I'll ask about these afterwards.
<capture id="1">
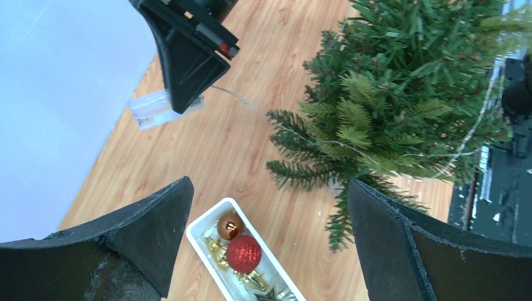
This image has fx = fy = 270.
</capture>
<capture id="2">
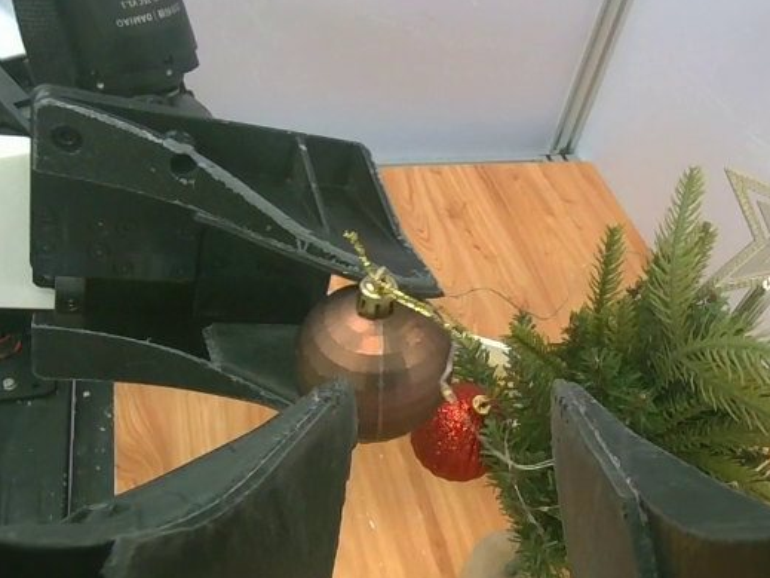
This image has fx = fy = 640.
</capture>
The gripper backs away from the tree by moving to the left.
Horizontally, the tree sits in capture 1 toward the right.
